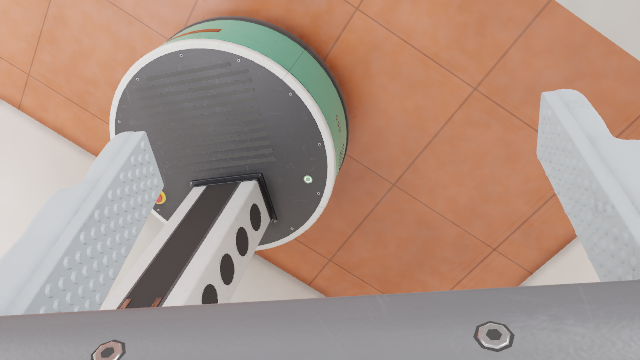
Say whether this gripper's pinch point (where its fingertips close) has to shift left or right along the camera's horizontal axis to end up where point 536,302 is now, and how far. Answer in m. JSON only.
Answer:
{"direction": "right", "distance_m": 0.023}

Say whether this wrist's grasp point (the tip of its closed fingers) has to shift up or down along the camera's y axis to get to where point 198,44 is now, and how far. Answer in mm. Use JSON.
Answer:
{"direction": "up", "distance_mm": 285}

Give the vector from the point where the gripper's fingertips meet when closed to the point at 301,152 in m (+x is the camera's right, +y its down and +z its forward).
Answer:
(-0.049, -0.053, 1.160)

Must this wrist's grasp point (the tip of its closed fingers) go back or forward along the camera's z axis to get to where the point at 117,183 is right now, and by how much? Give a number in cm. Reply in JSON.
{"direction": "back", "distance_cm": 1.8}

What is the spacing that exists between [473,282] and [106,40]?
129.2 cm

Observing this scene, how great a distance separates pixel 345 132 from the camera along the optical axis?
145.5cm

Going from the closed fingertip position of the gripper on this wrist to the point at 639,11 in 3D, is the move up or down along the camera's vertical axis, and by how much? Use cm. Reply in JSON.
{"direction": "up", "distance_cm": 11.0}

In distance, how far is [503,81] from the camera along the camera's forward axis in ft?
4.634

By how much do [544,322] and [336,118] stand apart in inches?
51.55

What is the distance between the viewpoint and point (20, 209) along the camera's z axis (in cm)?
152.7

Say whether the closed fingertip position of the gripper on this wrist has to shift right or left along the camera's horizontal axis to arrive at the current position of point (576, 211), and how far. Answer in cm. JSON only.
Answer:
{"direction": "right", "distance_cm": 5.3}

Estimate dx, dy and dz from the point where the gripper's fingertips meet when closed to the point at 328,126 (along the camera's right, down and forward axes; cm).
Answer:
(1.4, -11.2, 113.8)

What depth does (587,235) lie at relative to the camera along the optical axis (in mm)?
123

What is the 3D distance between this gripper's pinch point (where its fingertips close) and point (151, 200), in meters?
0.057

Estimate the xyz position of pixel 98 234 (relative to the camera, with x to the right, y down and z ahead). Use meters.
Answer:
(-0.052, 0.013, 0.134)

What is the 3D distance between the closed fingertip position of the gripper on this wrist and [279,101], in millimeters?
1121

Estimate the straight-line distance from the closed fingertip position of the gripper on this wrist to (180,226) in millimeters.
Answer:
1141

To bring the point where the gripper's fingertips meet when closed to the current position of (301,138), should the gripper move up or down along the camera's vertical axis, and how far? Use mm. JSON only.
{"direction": "up", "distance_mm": 84}

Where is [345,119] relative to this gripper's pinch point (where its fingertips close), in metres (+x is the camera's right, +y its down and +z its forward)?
(0.060, -0.144, 1.290)

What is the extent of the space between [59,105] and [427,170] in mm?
1126
